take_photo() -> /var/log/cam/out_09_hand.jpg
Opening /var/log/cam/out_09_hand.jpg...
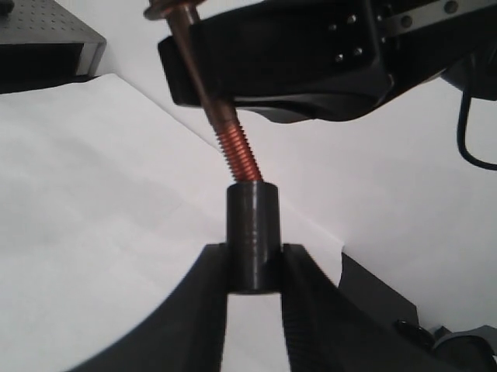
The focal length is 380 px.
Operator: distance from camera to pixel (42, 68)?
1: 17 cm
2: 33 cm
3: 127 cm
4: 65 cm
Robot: 4
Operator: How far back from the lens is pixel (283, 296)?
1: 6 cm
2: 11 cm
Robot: 2
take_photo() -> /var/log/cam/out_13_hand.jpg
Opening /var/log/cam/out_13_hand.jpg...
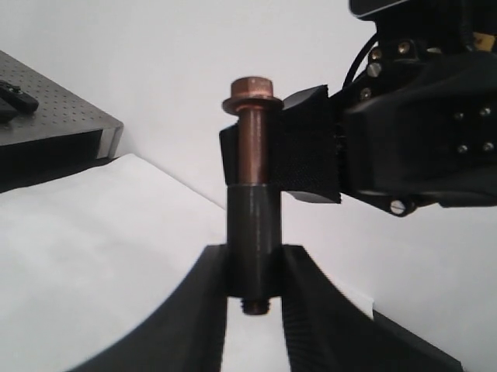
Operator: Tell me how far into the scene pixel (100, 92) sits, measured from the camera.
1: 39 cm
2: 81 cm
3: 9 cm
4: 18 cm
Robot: 2
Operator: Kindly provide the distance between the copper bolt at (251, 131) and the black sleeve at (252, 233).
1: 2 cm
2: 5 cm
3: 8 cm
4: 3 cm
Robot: 4
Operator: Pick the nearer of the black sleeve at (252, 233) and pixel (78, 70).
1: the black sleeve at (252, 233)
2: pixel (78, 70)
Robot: 1
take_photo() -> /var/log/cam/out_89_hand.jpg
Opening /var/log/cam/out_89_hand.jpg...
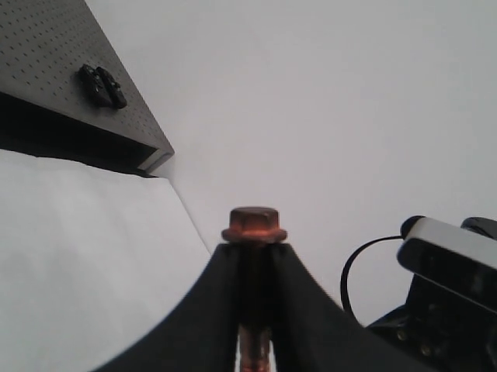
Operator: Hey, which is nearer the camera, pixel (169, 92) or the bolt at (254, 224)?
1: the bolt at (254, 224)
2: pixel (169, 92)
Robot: 1
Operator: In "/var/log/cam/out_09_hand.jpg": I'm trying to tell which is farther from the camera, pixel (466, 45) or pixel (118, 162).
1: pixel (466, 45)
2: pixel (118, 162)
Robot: 2
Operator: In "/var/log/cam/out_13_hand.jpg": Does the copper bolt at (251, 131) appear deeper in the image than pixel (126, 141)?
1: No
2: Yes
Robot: 1
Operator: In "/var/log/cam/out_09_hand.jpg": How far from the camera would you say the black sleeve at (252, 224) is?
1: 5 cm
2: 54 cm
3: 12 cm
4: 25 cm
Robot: 3
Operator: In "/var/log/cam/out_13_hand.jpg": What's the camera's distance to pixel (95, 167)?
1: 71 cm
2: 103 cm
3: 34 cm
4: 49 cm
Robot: 1
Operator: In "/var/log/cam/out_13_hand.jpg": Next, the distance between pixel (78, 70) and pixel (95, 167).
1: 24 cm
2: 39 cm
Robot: 1
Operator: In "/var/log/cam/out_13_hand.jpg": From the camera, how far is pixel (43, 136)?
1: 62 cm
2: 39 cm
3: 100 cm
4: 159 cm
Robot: 1
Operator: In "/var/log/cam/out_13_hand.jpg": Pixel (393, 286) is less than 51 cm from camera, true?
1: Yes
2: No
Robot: 2
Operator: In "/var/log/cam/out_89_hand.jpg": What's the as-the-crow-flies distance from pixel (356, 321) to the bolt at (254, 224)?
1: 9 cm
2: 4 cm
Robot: 2
